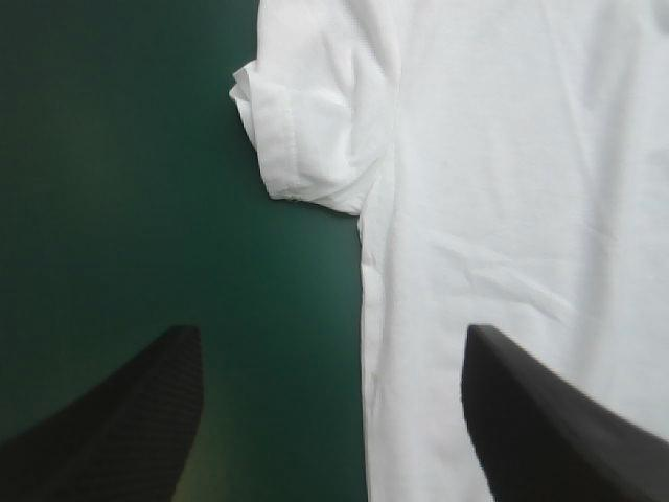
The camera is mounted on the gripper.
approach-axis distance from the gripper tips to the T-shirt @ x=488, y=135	22.6 cm.
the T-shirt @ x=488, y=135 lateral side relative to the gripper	Right.
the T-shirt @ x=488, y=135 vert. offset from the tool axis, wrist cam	0.9 cm up.
